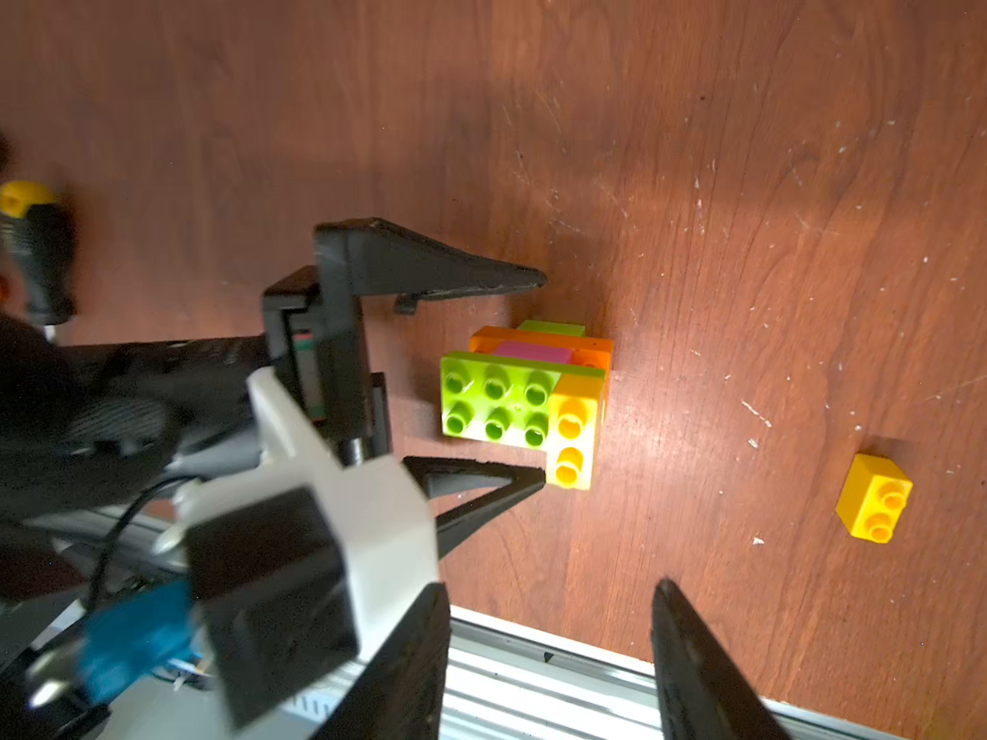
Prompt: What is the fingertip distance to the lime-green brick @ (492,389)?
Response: 3.4 inches

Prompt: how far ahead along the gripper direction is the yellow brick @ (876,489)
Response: 3.4 inches

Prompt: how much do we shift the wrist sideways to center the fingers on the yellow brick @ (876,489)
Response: 5.7 inches to the right

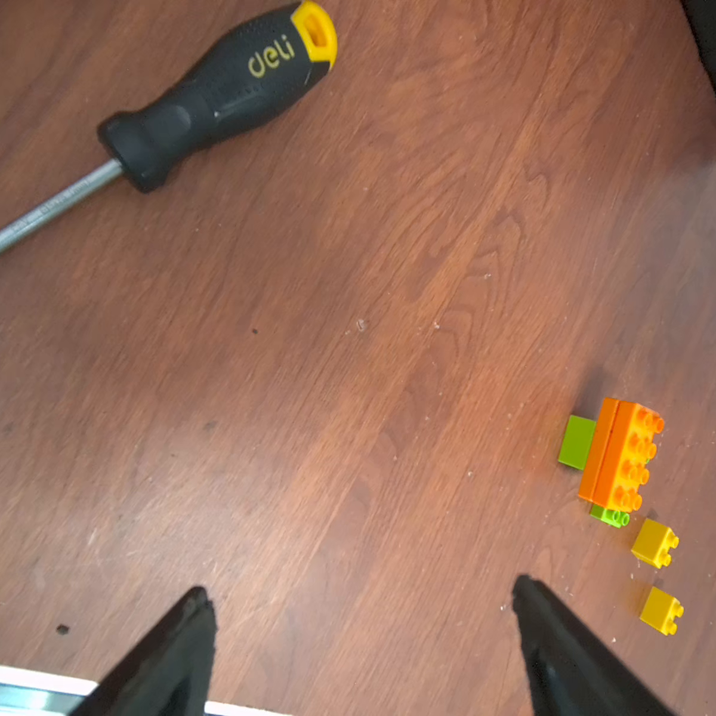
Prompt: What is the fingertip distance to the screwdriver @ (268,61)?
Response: 6.1 inches

